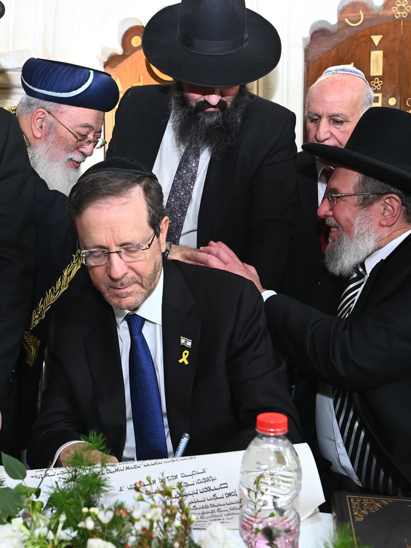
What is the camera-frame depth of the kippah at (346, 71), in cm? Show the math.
Edges: (321, 74), (367, 79)
Actual size across the view ≈ 12.2 cm
Size in the image = sqrt((367 - 321)^2 + (79 - 74)^2) = 46 px
Focal length ≈ 550 px
Depth = focal length * actual size / size in the image = 550 * 12.2 / 46 = 145.9 cm
